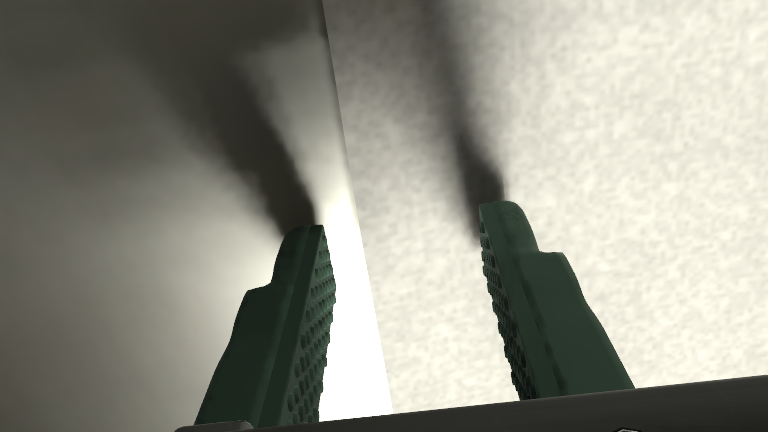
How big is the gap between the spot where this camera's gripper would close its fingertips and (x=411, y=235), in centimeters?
0.4

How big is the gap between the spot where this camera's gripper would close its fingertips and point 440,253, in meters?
0.012

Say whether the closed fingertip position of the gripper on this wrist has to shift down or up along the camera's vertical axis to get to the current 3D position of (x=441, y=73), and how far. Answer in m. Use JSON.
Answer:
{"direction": "up", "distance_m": 0.042}

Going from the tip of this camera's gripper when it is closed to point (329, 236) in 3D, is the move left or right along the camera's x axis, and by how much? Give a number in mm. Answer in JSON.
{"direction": "left", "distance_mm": 21}

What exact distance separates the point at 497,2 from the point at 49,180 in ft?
0.394

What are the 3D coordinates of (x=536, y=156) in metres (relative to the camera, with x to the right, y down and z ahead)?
(0.039, -0.015, 0.160)

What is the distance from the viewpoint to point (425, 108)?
153mm

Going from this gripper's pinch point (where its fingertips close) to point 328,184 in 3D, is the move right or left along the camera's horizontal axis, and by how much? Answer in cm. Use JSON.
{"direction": "left", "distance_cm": 2.0}

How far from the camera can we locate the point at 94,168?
6.25 inches

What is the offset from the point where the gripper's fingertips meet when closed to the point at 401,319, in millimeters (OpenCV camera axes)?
(-1, 21, 14)

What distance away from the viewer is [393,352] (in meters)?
0.182

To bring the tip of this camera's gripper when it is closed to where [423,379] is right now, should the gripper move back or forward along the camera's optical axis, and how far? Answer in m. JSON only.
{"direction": "forward", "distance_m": 0.024}

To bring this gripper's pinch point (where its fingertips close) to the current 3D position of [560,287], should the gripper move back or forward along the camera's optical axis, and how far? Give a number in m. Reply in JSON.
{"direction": "back", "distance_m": 0.046}

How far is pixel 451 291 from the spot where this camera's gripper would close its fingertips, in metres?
0.023

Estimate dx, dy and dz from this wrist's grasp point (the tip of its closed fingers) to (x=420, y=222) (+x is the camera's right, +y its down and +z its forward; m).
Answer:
(0.004, -0.006, 0.002)

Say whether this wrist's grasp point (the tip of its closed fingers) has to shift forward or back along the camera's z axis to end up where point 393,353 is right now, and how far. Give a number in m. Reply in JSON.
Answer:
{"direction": "forward", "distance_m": 0.019}

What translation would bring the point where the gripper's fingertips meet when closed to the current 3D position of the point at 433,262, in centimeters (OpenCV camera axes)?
(0.8, 0.5, 0.8)

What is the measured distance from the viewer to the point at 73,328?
0.585 ft

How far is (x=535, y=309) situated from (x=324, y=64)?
0.257 ft

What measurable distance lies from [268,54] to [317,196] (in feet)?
0.127
